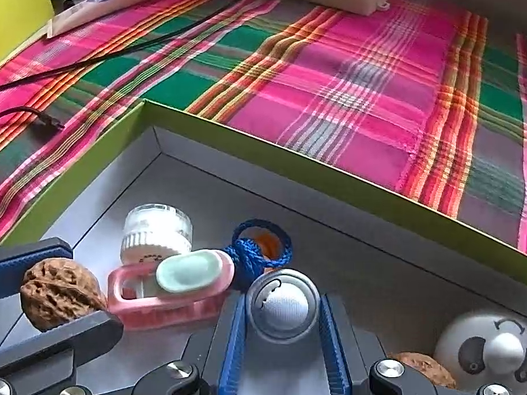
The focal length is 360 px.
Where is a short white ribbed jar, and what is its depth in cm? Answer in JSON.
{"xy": [158, 232], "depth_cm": 11.9}
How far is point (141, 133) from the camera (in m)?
0.16
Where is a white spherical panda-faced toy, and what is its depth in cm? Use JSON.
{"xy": [489, 354], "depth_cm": 9.6}
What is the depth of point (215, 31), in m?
0.26
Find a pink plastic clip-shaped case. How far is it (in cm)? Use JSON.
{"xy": [164, 299], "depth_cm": 11.2}
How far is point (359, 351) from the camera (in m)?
0.09
